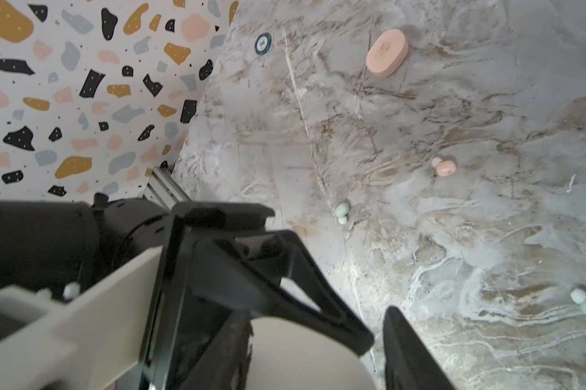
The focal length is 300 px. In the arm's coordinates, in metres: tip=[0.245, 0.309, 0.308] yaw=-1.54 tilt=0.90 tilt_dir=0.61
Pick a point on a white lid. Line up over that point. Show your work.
White lid: at (302, 368)
Going straight down, the gripper lands at: (464, 259)
Error right in the picture ≈ -0.001 m
Error up in the picture ≈ -0.011 m
Picture right, in the arm's axes = (cos(yaw), sin(yaw)) = (cos(-1.54), sin(-1.54)) = (0.031, -1.000)
Picture up, in the arm's axes = (-sin(yaw), cos(yaw)) = (1.000, 0.031)
Move = error right × picture right + error up × picture up = -0.001 × (0.031, -1.000) + (-0.011) × (1.000, 0.031) = (-0.011, 0.001) m
New position = tip + move = (0.245, 0.309) + (-0.011, 0.001) = (0.234, 0.310) m
Length of the move = √((-0.011)² + 0.001²) = 0.011 m
Already lined up (within 0.02 m)? 0.011 < 0.02, so yes
